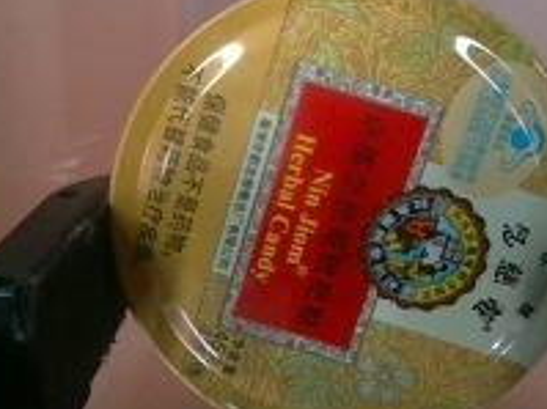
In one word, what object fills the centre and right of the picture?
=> Tin
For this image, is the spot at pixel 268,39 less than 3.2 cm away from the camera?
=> No
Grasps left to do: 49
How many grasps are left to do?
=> There are 49 grasps left to do.
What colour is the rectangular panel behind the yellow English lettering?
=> Bright red
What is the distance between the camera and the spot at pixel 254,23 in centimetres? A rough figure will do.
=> 8 cm
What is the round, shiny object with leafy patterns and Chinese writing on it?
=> It is a tin of Nin Jiom Herbal Candy.
